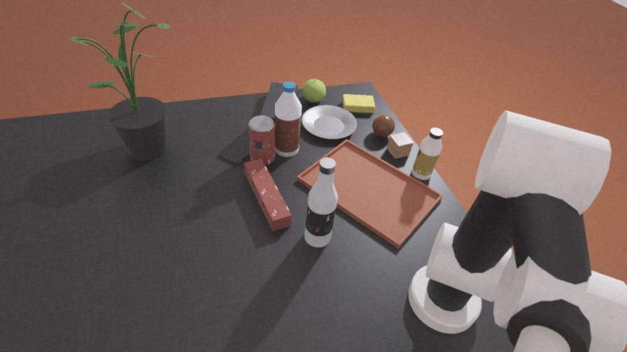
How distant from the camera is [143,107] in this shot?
1007mm

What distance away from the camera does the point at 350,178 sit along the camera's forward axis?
3.461ft

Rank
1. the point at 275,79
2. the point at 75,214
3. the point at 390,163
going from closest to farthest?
the point at 75,214
the point at 390,163
the point at 275,79

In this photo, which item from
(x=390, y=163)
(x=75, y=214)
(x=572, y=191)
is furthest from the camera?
(x=390, y=163)

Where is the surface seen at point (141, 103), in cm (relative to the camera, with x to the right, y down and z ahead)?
(-44.0, -18.7, 102.1)

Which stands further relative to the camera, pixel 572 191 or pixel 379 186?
pixel 379 186

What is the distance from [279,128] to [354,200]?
27.1 cm

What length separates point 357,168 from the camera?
108.4 centimetres

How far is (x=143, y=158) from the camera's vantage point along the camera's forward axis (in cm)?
103.6

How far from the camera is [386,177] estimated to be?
1069mm

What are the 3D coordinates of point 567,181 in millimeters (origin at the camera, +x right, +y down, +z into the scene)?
(289, 6, 452)

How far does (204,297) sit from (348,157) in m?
0.539

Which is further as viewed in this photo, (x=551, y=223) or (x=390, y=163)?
(x=390, y=163)

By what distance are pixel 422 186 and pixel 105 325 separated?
2.558 ft

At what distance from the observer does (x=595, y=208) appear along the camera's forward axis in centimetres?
220.2

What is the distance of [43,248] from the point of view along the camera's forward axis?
32.96 inches

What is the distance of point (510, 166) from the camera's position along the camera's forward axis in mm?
467

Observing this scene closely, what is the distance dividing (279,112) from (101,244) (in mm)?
505

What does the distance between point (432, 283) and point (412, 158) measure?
1.481 ft

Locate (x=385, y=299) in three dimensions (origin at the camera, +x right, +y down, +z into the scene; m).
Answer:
(0.147, 0.253, 0.815)

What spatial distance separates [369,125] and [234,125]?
1.355 ft

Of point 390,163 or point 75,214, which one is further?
point 390,163

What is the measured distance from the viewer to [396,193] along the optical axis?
40.46 inches
